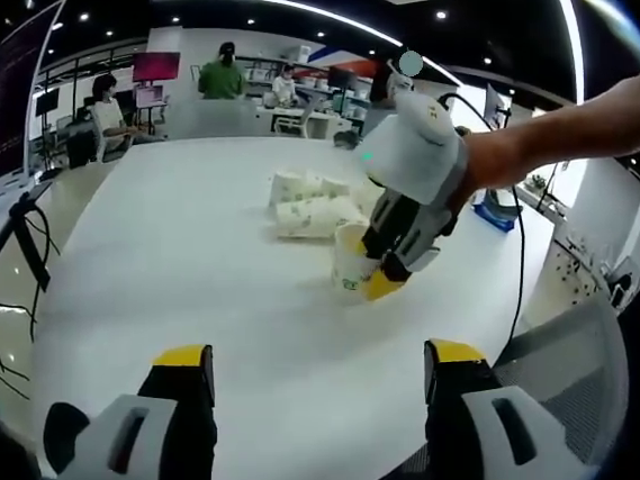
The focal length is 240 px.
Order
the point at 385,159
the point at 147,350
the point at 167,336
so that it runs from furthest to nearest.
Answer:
1. the point at 167,336
2. the point at 147,350
3. the point at 385,159

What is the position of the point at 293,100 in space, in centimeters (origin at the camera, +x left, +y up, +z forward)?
(46.9, 245.4, 367.6)

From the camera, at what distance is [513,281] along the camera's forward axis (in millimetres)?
405

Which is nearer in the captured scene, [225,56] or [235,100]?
[235,100]

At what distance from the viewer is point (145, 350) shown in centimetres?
17.8

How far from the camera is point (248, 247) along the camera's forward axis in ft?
1.16

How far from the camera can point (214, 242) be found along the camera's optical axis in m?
0.35

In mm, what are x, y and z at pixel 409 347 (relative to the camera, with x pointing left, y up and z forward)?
(-107, -128, 249)

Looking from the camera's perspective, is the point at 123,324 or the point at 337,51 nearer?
the point at 123,324

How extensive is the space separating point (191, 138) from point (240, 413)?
3.533ft

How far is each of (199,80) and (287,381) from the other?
2558mm

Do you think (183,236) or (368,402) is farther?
(183,236)

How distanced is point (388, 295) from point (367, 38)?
5.78 meters

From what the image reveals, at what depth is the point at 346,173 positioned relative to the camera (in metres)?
0.77

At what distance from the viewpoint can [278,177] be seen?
1.320 ft

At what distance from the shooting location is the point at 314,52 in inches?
166.95

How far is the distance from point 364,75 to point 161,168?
6.01 meters

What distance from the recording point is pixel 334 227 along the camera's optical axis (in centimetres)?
38.1

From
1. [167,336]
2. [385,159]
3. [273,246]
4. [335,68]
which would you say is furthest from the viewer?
[335,68]

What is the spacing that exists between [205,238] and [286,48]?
5.49 m

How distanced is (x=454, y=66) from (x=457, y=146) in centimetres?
577.5

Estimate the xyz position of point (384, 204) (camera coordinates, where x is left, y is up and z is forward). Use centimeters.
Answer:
(-6.6, 3.7, 23.9)

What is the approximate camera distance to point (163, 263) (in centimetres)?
28.6
